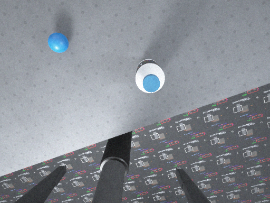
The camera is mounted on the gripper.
Quick one: lateral offset from the jaws to the ball? 6.1 in to the left.
Quick one: lateral offset from the jaws to the bottle? 1.5 in to the right.
Compute the distance along the gripper's forward axis from the finger tips to the bottle. 6.1 in.
Robot, how far forward along the approach axis is the ball from your fingertips? 9.5 in.
